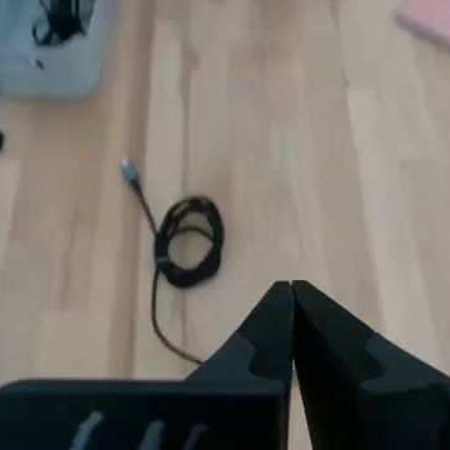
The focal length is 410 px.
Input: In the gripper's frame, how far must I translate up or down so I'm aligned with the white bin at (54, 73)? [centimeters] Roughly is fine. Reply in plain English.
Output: The up/down offset of the white bin at (54, 73) from the tool axis, in gripper coordinates, is 6 centimeters up.
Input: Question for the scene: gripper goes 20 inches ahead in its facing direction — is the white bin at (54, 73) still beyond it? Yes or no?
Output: No.
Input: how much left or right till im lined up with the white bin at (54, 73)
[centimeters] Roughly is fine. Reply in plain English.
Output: In the left-right direction, the white bin at (54, 73) is displaced from the claw by 22 centimeters left.
